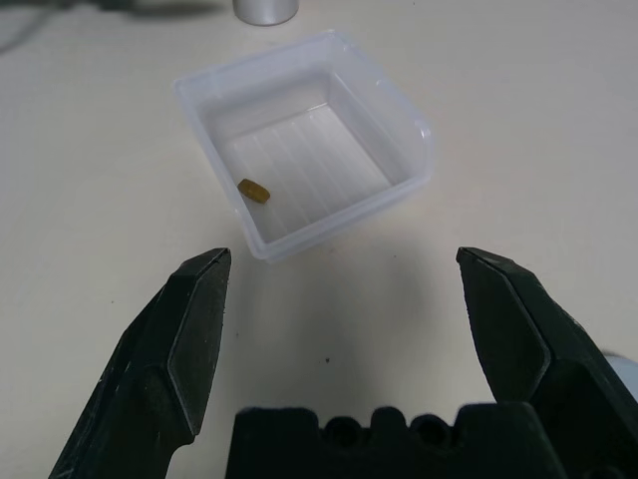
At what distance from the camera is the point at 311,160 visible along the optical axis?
0.222 metres

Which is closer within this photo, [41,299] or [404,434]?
[404,434]

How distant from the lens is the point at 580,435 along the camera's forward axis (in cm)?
7.3

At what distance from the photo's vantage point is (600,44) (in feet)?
0.956

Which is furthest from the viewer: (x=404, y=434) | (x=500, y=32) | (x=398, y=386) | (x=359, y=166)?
(x=500, y=32)

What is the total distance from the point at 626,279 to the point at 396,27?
0.783 feet

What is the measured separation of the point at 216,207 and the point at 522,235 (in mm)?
159

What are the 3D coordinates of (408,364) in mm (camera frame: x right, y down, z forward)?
(40, 52, 164)

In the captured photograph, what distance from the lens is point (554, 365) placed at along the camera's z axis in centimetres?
7.5

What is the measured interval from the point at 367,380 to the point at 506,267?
3.26 inches

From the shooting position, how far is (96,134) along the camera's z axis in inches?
9.44

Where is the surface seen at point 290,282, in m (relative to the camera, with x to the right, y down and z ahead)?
(-0.011, 0.020, 0.185)

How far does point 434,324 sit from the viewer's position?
17.3cm

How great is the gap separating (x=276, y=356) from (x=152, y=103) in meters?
0.189

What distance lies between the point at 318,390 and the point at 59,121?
0.754 ft

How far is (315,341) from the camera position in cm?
16.9

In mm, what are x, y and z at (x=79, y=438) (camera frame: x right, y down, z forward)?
(-38, 32, 63)

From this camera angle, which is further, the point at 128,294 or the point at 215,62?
the point at 215,62

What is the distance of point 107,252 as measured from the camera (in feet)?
0.632

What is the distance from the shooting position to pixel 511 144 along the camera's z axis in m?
0.235

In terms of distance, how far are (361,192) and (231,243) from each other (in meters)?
0.073

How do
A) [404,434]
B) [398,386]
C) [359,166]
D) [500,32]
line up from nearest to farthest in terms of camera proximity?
[404,434] < [398,386] < [359,166] < [500,32]

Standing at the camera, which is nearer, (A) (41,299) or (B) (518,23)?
(A) (41,299)
